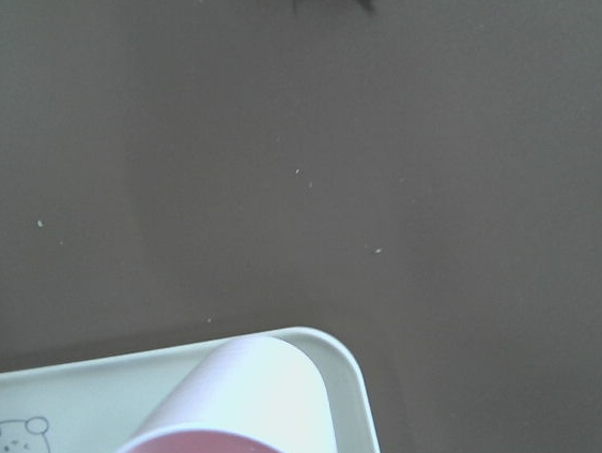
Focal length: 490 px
Would the point at 166,192 be more than 22 centimeters from the camera in this shot? (Y/N)
Answer:
Y
The point at 561,132 or the point at 123,435: which one is farther away from the camera?
Answer:
The point at 123,435
Depth-wise, the point at 67,111 or the point at 397,94: which comes first?
Answer:
The point at 397,94
I want to know how far the point at 98,184 is from the camera. In centimetres, please.
Answer:
30.0 centimeters
